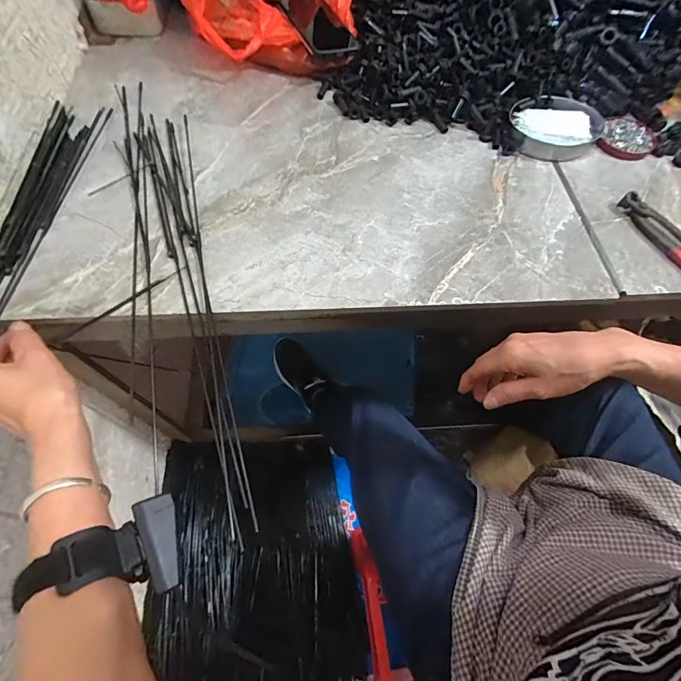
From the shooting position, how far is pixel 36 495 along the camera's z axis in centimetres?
27.6

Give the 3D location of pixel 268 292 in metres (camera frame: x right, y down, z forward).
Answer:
(-0.078, -0.052, 0.412)

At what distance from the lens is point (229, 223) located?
45.3cm

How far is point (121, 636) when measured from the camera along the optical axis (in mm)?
244

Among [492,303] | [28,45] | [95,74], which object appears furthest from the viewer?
[95,74]

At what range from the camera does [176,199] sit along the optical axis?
458 millimetres

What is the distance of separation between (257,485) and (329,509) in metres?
0.19

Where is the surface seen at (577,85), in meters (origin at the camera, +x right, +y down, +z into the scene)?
(0.356, -0.382, 0.573)

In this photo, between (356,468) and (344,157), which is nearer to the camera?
(344,157)

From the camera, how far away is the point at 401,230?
465 mm

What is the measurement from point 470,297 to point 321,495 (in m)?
0.73

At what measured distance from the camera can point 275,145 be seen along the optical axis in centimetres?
52.2

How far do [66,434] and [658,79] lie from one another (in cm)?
87.0

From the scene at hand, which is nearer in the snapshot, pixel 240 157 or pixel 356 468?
pixel 240 157

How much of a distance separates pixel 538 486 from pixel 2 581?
2.235 ft

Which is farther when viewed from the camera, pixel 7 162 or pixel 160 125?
pixel 160 125

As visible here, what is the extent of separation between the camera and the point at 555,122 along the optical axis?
21.58 inches

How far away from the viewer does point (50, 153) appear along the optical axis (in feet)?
1.60

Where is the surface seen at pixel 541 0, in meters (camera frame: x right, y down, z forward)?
(0.311, -0.528, 0.593)

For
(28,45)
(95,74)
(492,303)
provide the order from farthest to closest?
(95,74), (28,45), (492,303)

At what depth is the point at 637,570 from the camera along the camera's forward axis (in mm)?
370

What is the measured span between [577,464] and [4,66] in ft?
2.98

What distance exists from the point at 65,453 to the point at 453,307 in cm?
38.3
